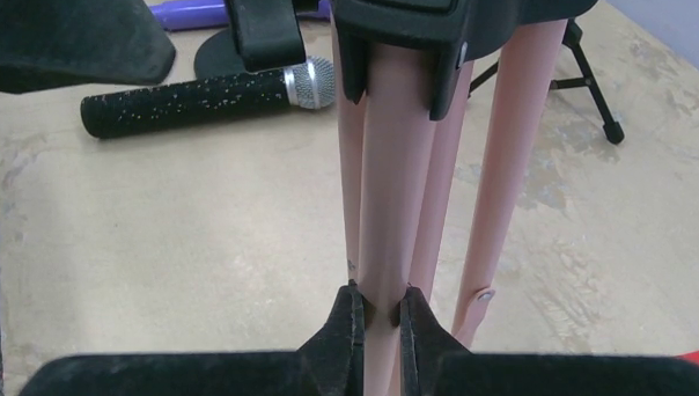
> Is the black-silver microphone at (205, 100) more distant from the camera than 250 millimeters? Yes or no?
Yes
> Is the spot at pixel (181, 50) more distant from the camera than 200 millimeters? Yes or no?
Yes
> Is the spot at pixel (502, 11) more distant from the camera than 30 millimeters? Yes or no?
Yes
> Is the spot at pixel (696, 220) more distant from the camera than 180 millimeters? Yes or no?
Yes
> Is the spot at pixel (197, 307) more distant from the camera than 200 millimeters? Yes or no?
Yes
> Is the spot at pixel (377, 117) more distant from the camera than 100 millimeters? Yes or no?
No
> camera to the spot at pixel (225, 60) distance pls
526 millimeters
